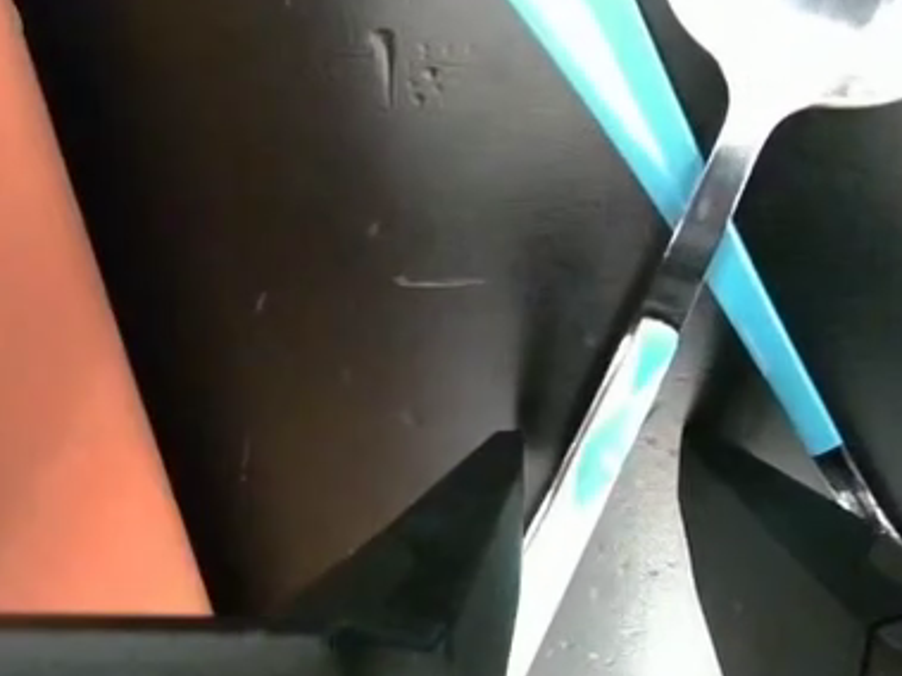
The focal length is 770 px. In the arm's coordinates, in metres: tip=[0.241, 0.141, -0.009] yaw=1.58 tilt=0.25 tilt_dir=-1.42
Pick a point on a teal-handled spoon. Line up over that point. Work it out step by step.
Teal-handled spoon: at (715, 174)
Going straight down, the gripper lands at: (603, 454)
Gap right in the image ≈ 0.012 m
Gap up in the image ≈ 0.041 m
Image right, in the arm's axes = (cos(yaw), sin(yaw)) = (cos(1.58), sin(1.58)) = (-0.009, 1.000)
Image up, in the arm's axes = (-sin(yaw), cos(yaw)) = (-1.000, -0.009)
Move = gap right * image right + gap up * image up = 0.012 * (-0.009, 1.000) + 0.041 * (-1.000, -0.009) = (-0.041, 0.012) m
Target = tip + move = (0.241, 0.141) + (-0.041, 0.012) = (0.200, 0.153) m
Length of the move = sqrt((-0.041)^2 + 0.012^2) = 0.043 m
Lined up already (within 0.02 m)? 0.043 >= 0.02, so no
